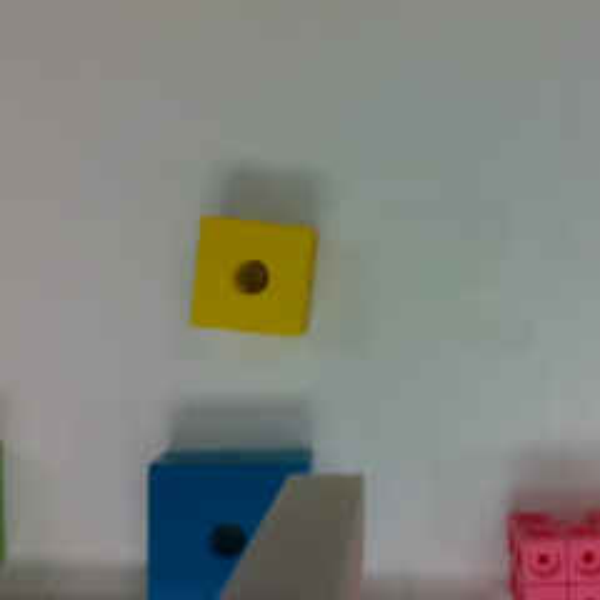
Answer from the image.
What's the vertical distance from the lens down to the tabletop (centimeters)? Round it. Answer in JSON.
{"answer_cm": 37}
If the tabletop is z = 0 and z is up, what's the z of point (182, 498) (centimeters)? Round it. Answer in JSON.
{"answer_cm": 3}
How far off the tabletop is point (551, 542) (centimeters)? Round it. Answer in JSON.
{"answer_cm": 4}
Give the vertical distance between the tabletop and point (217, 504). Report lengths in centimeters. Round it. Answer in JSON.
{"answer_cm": 3}
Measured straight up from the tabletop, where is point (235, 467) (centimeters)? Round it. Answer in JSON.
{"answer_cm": 3}
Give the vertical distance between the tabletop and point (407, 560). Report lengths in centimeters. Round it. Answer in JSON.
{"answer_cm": 0}
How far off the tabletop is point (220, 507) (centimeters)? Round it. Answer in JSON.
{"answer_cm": 3}
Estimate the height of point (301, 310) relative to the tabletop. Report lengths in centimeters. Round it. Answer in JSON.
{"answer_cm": 3}
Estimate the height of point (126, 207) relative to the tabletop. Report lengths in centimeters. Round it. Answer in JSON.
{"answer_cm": 0}
